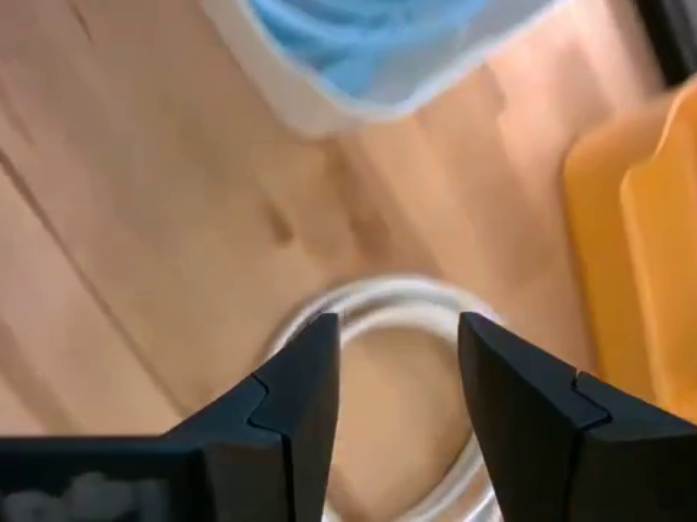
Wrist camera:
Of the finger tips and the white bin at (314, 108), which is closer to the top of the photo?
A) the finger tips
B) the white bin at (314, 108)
B) the white bin at (314, 108)
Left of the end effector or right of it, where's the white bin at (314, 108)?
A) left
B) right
A) left
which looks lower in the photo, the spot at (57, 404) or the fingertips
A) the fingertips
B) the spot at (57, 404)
B) the spot at (57, 404)
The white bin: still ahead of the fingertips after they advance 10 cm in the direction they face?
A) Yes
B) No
A) Yes
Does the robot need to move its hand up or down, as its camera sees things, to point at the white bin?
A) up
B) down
A) up
